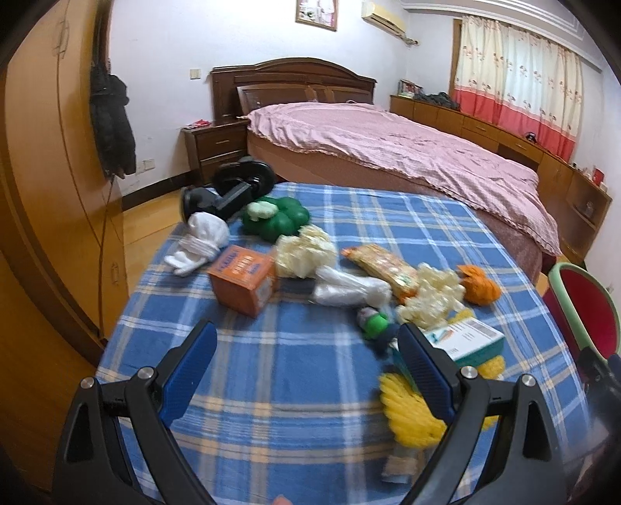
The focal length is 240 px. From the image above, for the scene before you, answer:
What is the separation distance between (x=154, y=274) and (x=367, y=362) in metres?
0.264

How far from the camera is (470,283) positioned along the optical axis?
0.749ft

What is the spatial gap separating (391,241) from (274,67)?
7.105 feet

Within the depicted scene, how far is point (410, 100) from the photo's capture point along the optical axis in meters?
2.628

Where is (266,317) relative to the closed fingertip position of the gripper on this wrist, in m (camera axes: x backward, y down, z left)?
(-0.090, 0.023, 0.040)

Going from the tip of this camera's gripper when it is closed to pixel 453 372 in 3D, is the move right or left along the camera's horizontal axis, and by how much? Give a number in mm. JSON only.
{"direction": "right", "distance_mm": 53}

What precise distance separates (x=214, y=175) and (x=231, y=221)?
0.323ft

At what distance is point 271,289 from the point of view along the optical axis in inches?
9.12

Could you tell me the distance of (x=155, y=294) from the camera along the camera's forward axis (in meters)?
0.231

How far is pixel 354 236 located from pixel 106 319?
621 mm

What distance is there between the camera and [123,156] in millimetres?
988

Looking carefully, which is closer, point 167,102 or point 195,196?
point 195,196

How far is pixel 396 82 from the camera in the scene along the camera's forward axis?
2.738 meters

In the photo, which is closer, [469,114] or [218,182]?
[218,182]

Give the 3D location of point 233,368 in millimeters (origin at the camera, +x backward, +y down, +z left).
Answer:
(-177, 93, 63)

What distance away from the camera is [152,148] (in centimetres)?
142.9

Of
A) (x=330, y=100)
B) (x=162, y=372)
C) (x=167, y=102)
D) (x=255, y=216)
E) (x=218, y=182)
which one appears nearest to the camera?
(x=162, y=372)

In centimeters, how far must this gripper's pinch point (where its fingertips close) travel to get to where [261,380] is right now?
8.5

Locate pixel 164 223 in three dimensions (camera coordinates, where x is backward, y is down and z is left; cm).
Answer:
(-135.8, -21.9, 94.5)

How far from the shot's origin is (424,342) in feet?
0.286

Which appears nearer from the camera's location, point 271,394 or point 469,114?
point 271,394

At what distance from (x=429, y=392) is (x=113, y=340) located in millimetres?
275

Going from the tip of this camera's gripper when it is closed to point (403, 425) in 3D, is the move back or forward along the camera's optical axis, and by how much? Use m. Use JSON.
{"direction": "back", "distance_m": 0.025}

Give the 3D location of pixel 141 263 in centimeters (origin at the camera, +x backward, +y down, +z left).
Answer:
(-105.9, 3.8, 90.0)

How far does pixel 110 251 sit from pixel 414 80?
13.649 ft

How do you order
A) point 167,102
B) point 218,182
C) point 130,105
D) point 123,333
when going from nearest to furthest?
point 123,333
point 218,182
point 130,105
point 167,102

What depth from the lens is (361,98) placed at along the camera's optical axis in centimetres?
237.8
